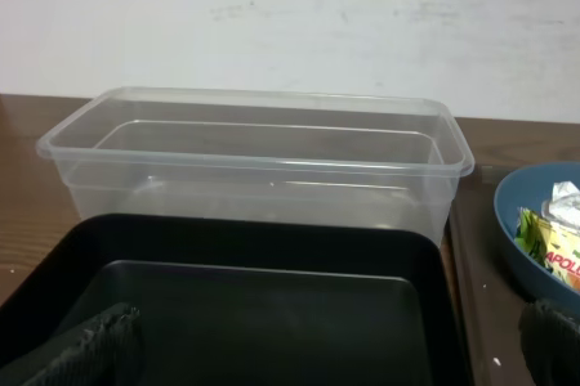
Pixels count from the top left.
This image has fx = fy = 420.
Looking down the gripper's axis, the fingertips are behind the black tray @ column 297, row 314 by 6.0 inches.
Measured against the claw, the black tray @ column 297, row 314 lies left.
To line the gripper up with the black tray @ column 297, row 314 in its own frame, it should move 0.9 inches to the left and 5.7 inches down.
